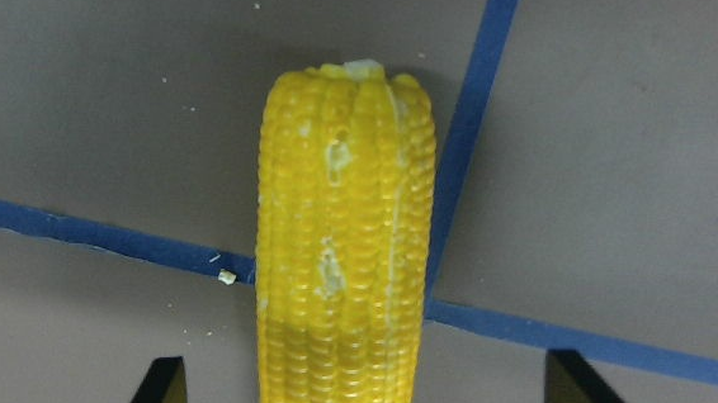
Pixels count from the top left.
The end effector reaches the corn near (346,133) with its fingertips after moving 0.4 centimetres to the left, 6.4 centimetres up and 0.2 centimetres back.
